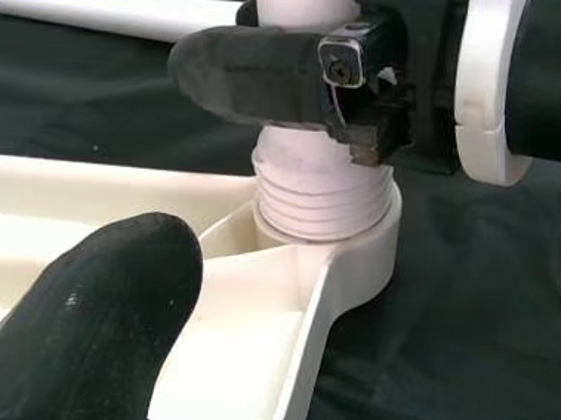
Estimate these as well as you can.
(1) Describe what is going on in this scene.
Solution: A black robotic hand is close to a white post with a ridged lower end. The post sits at the rounded corner of a cream-coloured plastic piece with raised edges. Dark material covers the surface underneath.
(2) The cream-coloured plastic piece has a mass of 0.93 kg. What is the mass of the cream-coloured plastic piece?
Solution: 0.93 kg
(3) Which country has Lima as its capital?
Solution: Peru
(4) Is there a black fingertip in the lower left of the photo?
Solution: Yes, there is.
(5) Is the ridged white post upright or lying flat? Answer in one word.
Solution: Upright
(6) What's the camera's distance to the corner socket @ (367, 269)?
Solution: 20.9 centimetres
